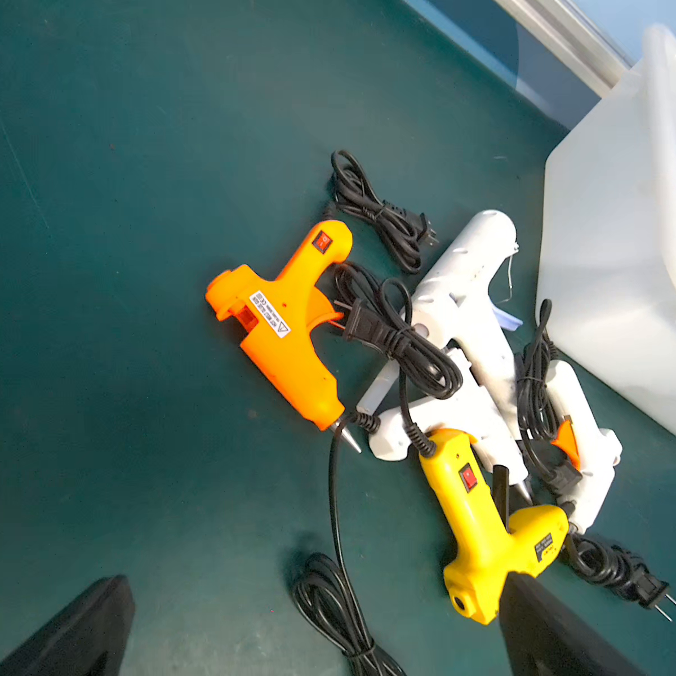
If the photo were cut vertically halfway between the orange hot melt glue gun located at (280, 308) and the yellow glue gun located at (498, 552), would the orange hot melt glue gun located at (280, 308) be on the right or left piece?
left
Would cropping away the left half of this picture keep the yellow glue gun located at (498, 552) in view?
yes
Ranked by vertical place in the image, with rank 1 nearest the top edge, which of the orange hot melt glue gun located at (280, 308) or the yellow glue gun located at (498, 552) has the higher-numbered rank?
the yellow glue gun
